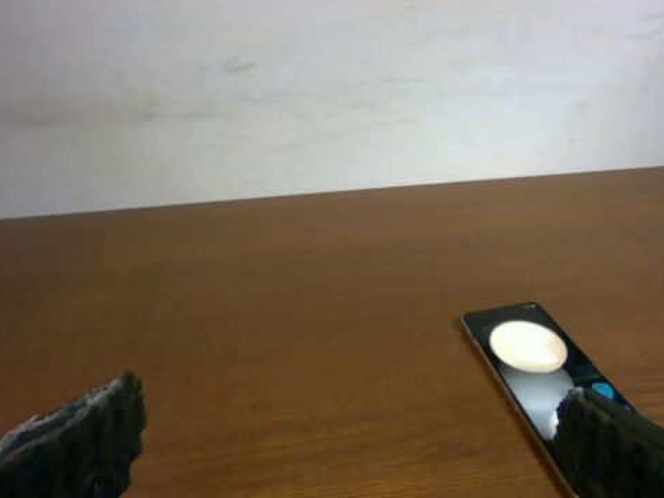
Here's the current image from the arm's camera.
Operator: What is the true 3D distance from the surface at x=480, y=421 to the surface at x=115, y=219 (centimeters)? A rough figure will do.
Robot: Around 52 cm.
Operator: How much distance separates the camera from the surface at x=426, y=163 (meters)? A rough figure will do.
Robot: Roughly 0.62 m.
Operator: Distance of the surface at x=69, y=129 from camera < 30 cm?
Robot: No
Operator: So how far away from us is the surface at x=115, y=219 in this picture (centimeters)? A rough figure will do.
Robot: About 60 cm from the camera.
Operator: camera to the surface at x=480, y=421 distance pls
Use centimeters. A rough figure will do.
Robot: It's about 28 cm away.
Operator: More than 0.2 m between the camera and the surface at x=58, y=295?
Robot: Yes
